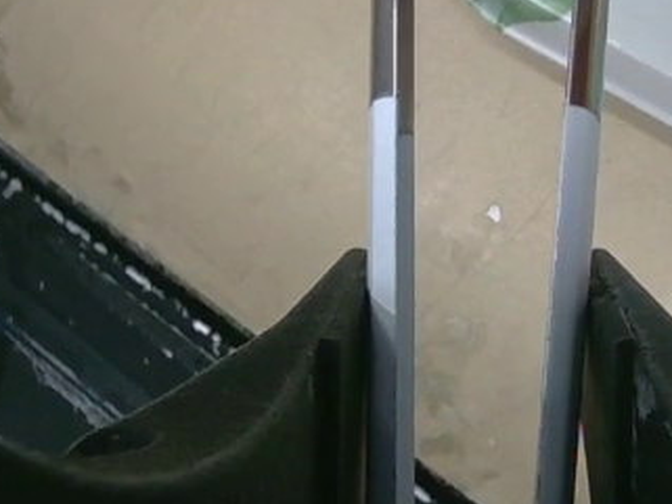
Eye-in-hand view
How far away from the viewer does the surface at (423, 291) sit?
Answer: 32.8 centimetres
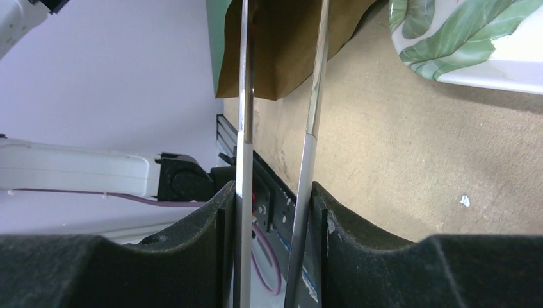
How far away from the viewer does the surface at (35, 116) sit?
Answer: 56.3 centimetres
